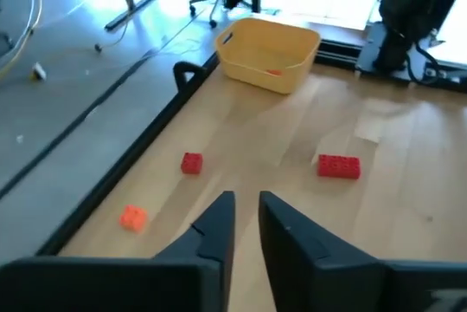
Pulling the small red block @ x=335, y=165 to centre it in the picture: is the trailing edge its right or left side?
Answer: right
Suppose this photo were printed on window glass so it reads correctly from indoors. Seen from outdoors, is the small orange block @ x=134, y=215 to the left or right of the small red block @ x=335, y=165?
Answer: right
If y counts upward from the bottom of the image, does max(y of the small orange block @ x=134, y=215, y of the small red block @ x=335, y=165) equal the y of the small orange block @ x=134, y=215?
Answer: no
